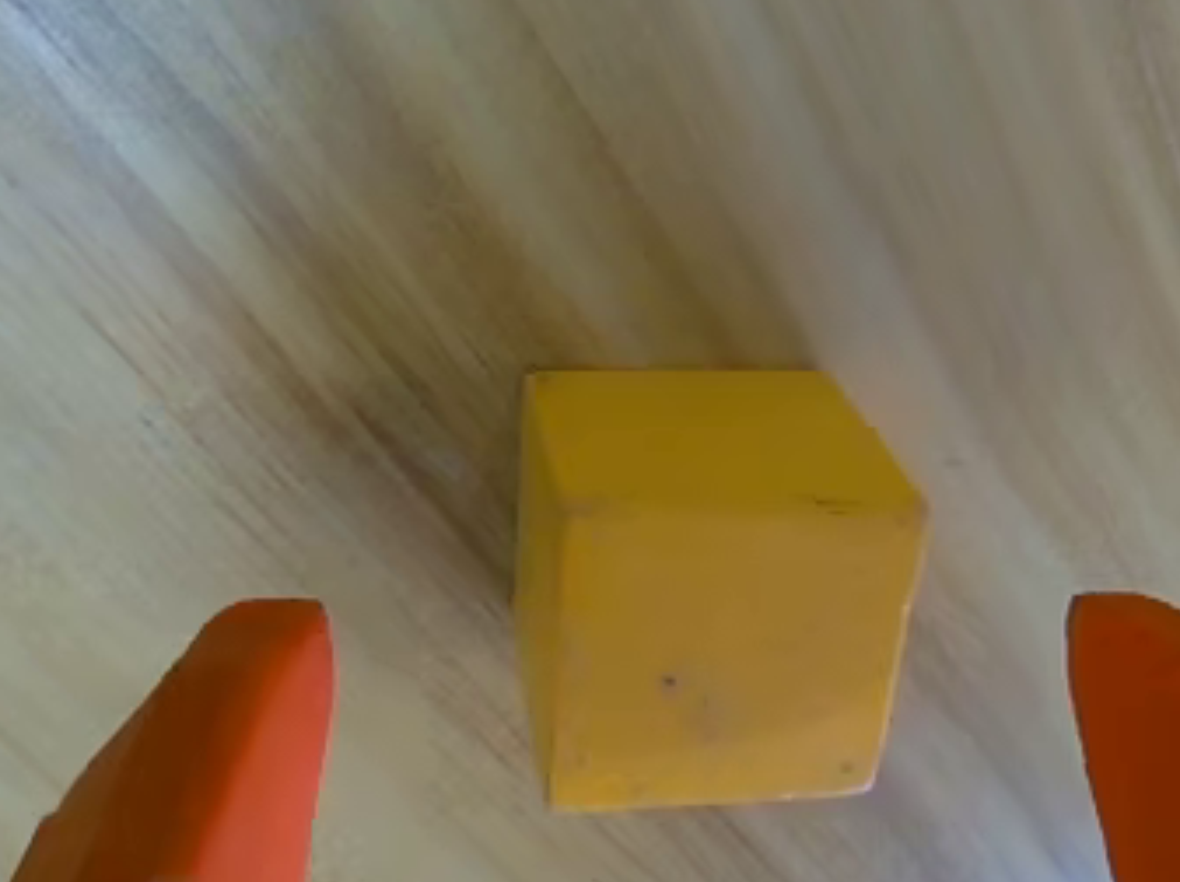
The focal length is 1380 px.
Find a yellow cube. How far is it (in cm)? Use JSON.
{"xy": [723, 537], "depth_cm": 14.5}
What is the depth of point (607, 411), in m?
0.162
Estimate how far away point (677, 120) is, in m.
0.160
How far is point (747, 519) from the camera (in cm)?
14.4
